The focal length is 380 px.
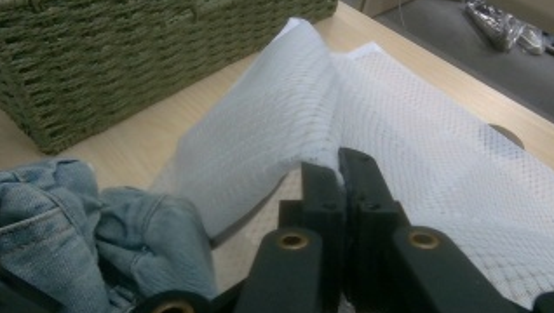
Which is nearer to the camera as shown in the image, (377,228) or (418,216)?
(377,228)

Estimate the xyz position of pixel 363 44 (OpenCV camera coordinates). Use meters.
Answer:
(0.104, -0.135, 0.448)

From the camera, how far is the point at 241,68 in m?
0.396

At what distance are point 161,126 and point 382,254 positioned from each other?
11.17 inches

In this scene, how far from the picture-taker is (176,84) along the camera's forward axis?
0.352m

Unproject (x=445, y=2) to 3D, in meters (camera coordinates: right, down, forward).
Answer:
(1.051, -0.965, 2.291)

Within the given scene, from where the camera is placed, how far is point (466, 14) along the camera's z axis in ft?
7.215

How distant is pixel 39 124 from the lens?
274mm

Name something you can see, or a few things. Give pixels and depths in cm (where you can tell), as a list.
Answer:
- white mesh bag (472, 179)
- light wooden counter (129, 148): 31.0 cm
- green woven basket (122, 33): 28.2 cm

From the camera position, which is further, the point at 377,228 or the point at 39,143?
the point at 39,143

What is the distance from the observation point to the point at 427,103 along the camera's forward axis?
0.380 metres

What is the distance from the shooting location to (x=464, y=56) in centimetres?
194.2

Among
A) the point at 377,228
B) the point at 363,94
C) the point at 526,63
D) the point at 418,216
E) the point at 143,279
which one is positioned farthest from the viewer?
the point at 526,63

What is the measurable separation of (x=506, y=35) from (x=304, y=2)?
2.067 meters

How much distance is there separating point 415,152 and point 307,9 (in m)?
0.226

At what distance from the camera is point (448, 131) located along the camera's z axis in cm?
35.7

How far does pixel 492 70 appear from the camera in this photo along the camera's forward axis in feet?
6.200

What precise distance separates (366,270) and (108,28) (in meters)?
0.261
